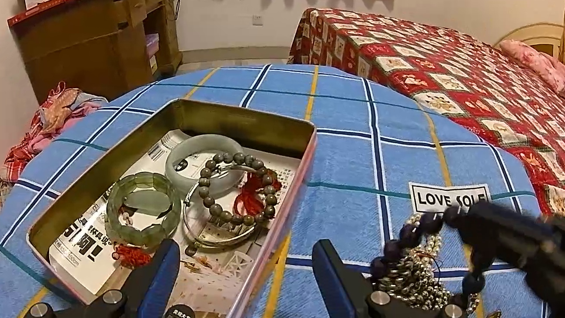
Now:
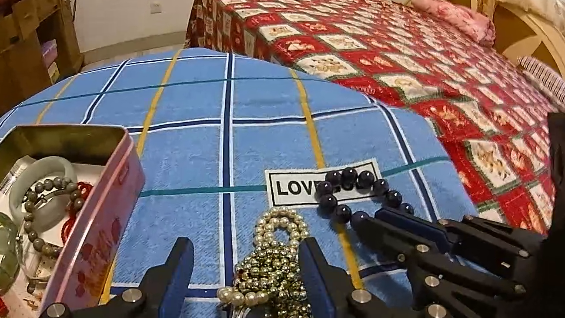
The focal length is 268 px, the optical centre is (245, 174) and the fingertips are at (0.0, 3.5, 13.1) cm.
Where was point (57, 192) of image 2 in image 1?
[235, 166]
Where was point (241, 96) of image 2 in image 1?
[383, 118]
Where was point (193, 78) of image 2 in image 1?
[339, 94]
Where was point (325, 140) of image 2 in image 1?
[451, 165]
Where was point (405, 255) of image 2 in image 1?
[526, 257]
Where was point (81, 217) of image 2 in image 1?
[288, 193]
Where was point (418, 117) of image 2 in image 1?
[515, 158]
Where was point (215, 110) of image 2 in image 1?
[363, 125]
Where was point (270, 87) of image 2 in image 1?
[405, 114]
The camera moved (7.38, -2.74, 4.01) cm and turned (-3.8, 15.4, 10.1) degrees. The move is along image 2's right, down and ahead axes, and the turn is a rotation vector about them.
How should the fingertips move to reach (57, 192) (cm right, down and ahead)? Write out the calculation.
In image 1: (235, 166)
Lens distortion: too large to triangulate
Depth by eye ≈ 16.6 cm
Right of the camera ≈ -14.2 cm
Down from the camera ≈ 1.3 cm
Offset = (right, down, depth) − fingertips = (-14.2, 1.3, 16.6) − (0.0, 3.5, 13.1) = (-14.2, -2.2, 3.5) cm
If I closed now, would that point be between the fingertips? no
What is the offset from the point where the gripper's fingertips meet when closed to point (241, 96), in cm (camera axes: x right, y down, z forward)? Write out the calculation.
In image 1: (383, 118)
Lens distortion: too large to triangulate
Depth by eye ≈ 27.6 cm
Right of the camera ≈ -0.4 cm
Down from the camera ≈ -8.3 cm
Offset = (right, down, depth) − fingertips = (-0.4, -8.3, 27.6) − (0.0, 3.5, 13.1) = (-0.4, -11.8, 14.5) cm
If I closed now, would that point be between the fingertips? no
